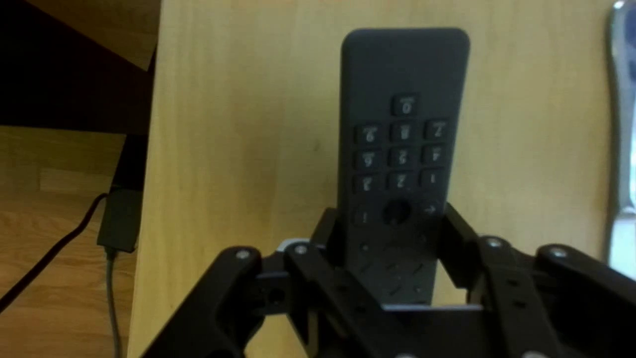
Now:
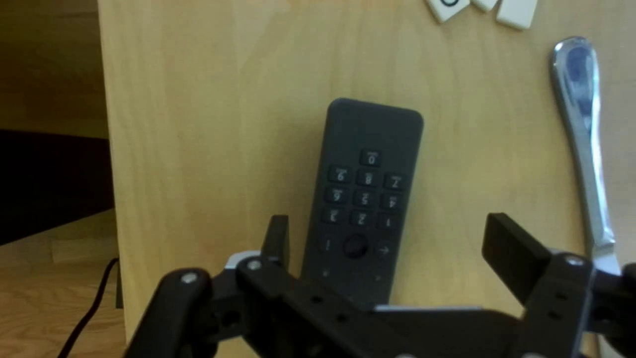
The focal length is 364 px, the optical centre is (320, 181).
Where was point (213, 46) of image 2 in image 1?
out of view
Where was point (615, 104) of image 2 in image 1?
out of view
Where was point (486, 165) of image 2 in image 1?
[527, 108]
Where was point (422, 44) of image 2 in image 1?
out of view
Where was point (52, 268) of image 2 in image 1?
[37, 194]
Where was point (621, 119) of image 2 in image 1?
out of view
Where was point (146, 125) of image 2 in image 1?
out of view
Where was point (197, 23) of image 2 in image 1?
out of view
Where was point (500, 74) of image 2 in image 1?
[559, 20]
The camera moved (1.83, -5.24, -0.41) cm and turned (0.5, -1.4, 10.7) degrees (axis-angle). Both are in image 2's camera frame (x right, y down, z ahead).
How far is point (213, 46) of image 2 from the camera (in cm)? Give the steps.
Match in image 1: out of view, so can't triangulate
Depth by eye ~ 18.6 cm
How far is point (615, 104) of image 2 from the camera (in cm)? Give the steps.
Match in image 1: out of view, so can't triangulate
Depth by eye ~ 21.9 cm
